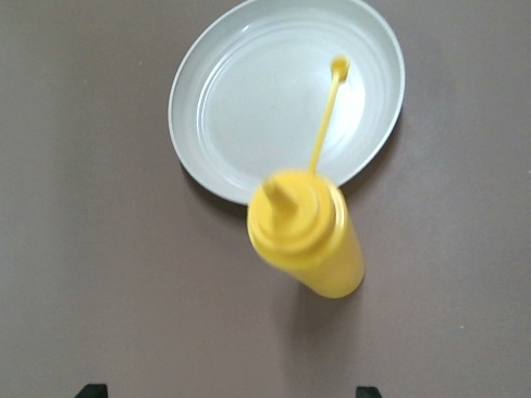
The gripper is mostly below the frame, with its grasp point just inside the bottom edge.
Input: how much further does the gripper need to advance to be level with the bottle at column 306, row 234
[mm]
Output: 27 mm.
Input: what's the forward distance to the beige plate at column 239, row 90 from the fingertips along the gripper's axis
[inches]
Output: 9.3 in.
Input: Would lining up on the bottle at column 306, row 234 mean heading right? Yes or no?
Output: Yes.
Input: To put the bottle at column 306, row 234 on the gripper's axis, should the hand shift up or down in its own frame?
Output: Up.
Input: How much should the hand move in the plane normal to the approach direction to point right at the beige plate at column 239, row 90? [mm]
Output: Left: 9 mm, up: 171 mm.
